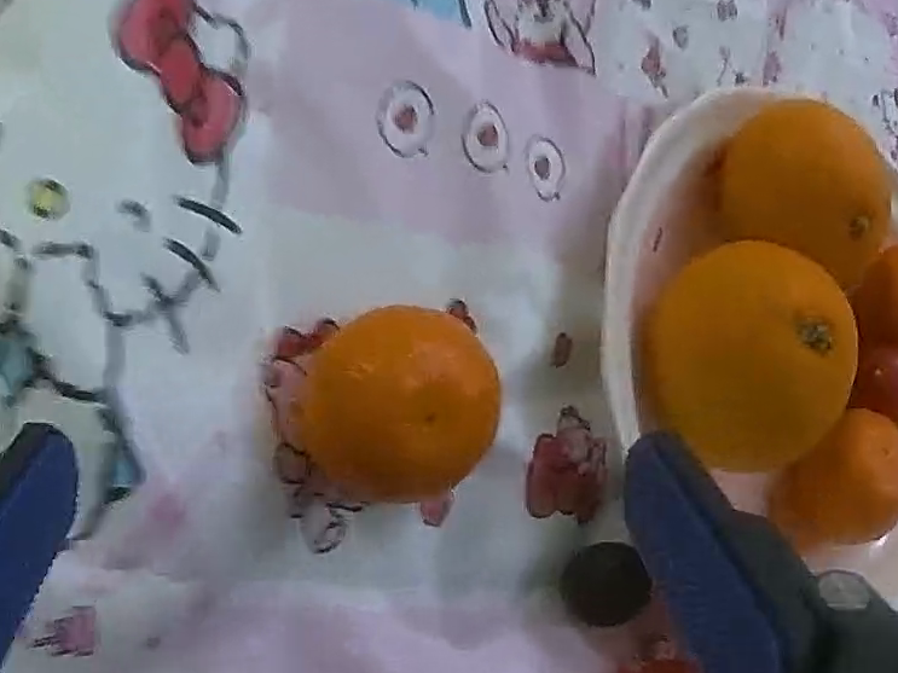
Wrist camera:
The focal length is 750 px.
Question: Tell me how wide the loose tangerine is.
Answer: 4.4 cm

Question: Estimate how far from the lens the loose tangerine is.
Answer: 14.4 cm

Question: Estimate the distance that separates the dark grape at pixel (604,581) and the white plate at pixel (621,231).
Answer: 9.1 cm

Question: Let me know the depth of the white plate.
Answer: 18.8 cm

